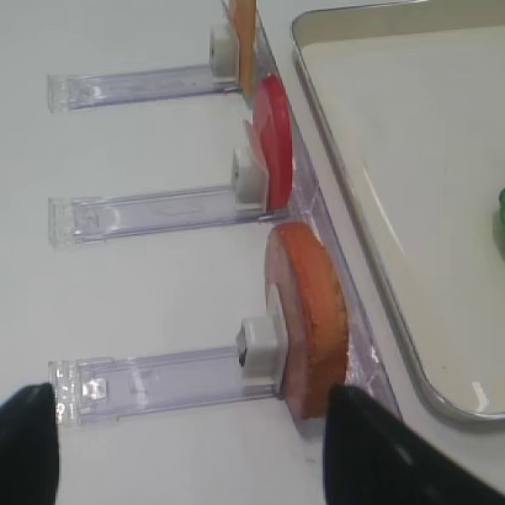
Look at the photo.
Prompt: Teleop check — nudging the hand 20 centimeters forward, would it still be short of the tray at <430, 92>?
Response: yes

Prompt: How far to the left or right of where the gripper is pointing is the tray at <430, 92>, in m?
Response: right: 0.194 meters

